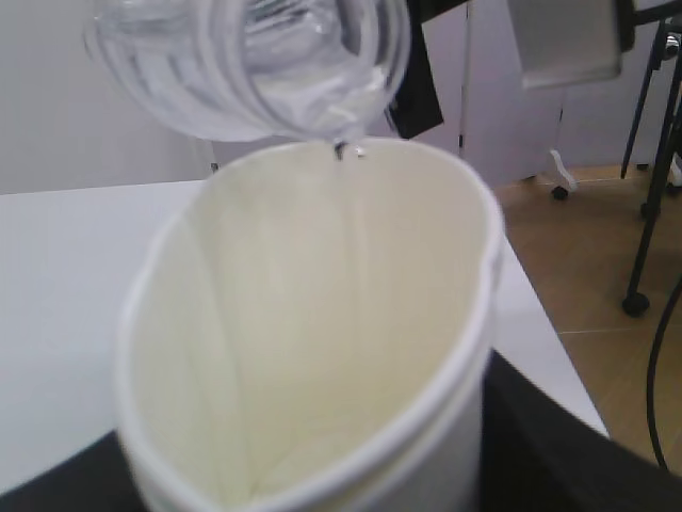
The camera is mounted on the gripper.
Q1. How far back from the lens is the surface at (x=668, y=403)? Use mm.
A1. 1089 mm

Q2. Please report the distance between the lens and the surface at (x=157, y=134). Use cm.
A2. 117 cm

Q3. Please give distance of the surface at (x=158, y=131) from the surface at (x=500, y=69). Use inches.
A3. 40 in

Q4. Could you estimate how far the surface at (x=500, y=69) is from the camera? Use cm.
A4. 161 cm

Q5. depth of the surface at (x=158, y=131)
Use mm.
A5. 1180 mm

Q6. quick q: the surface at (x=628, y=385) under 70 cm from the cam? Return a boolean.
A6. False

